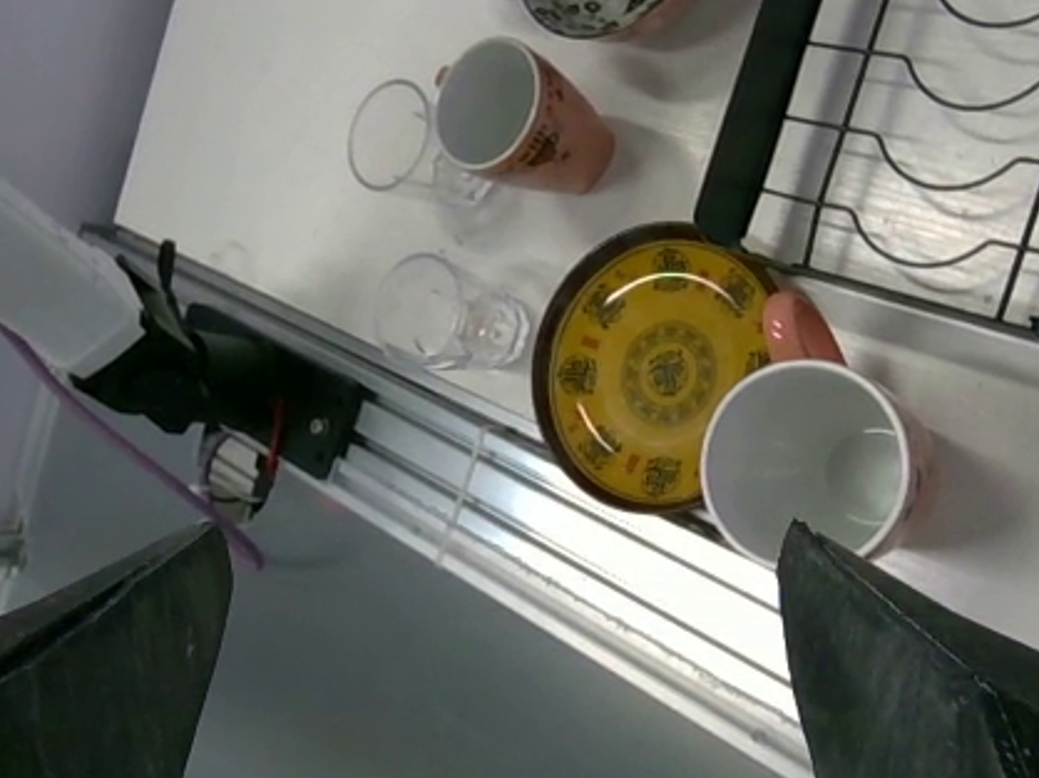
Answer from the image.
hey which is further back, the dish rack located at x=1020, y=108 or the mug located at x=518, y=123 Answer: The mug.
